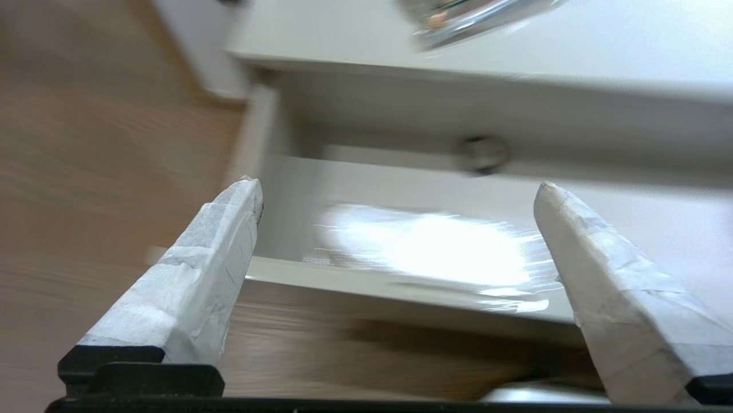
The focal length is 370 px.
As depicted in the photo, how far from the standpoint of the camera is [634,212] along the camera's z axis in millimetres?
519

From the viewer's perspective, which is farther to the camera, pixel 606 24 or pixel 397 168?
pixel 397 168

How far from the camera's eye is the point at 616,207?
522 mm

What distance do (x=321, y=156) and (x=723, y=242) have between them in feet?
1.94

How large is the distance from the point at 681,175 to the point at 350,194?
0.49 metres

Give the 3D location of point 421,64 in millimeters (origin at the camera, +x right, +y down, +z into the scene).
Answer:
(64, -168, 426)

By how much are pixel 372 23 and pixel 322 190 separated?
0.27 meters

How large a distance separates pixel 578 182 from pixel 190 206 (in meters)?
0.92

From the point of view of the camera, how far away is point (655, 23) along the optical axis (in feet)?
1.31

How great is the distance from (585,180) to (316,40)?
43.2 centimetres

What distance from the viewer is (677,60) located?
384 millimetres

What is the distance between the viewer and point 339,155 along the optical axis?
63.8 centimetres

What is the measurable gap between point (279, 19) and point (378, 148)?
249 mm

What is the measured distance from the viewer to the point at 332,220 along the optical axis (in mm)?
591

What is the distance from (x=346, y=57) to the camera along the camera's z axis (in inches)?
17.29

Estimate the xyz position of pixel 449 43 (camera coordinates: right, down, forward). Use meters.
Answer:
(0.097, -0.194, 0.429)

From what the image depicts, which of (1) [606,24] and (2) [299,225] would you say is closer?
(1) [606,24]

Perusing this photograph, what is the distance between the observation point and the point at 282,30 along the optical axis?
0.46 m

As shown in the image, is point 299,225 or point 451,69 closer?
point 451,69

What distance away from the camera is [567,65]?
400mm

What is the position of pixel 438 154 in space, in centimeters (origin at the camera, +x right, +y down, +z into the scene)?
(11.9, -9.3, 61.0)
